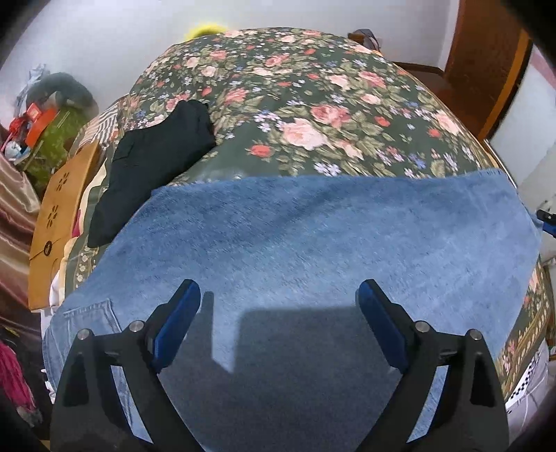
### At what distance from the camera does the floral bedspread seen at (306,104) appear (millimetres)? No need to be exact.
Approximately 284 mm.

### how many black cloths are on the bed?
There is one black cloth on the bed.

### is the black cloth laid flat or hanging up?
It's laid flat.

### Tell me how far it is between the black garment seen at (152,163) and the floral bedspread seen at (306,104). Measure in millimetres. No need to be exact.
Approximately 241 mm.

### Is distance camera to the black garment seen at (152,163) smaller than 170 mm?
No.

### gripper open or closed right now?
The gripper is open.

